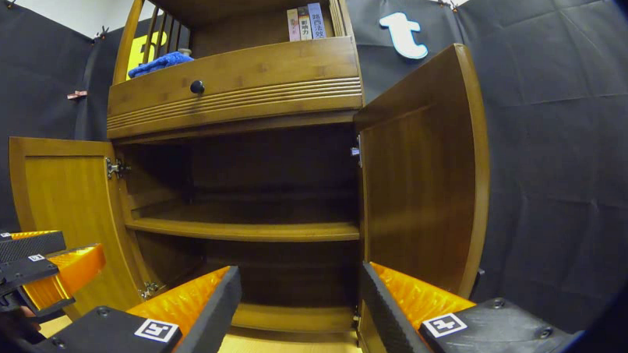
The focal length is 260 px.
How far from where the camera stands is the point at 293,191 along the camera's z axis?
794 millimetres

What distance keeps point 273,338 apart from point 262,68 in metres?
0.709

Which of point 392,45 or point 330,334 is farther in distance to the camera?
point 392,45

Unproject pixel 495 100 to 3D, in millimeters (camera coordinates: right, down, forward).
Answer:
(766, -328, 790)

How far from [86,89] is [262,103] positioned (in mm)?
1087

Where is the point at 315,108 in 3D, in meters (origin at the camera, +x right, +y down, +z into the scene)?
(0.004, -0.122, 0.383)

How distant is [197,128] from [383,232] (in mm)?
363

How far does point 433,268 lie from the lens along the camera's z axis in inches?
6.20

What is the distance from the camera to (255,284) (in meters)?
0.683

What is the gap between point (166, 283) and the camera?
0.570m

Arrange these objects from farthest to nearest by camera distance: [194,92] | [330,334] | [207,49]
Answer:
[207,49] > [330,334] > [194,92]

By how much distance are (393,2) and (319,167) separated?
976mm

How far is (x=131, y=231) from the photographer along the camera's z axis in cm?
46.6

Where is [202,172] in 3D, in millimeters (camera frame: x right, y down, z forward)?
(-379, -10, 795)

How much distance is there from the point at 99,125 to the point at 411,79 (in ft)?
3.907

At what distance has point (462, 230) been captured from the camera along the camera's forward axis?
0.404ft

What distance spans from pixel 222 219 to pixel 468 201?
521 mm

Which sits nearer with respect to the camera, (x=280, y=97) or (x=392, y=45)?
(x=280, y=97)

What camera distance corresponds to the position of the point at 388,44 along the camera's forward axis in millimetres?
885

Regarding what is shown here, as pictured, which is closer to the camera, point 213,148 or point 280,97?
point 280,97

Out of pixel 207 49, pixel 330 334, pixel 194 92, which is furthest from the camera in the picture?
pixel 207 49

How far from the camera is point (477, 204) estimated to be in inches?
4.35

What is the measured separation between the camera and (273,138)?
30.70 inches
